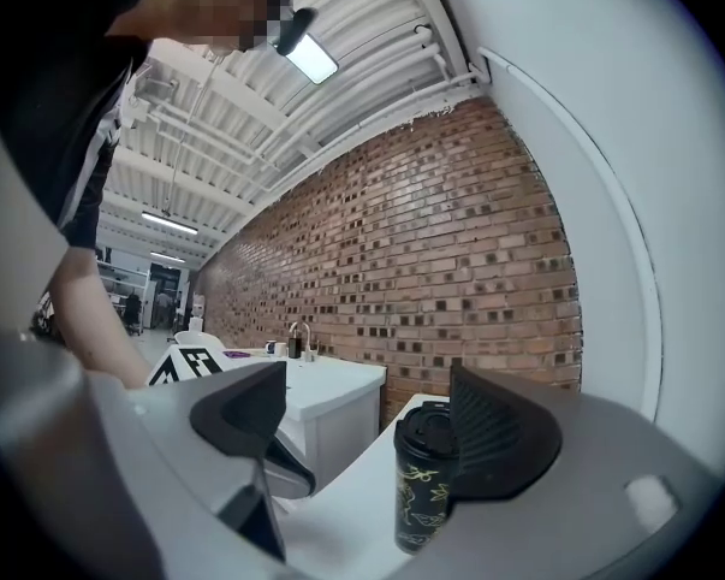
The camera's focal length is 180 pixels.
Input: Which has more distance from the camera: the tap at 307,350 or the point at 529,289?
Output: It's the tap at 307,350.
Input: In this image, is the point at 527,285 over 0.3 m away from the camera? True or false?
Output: true
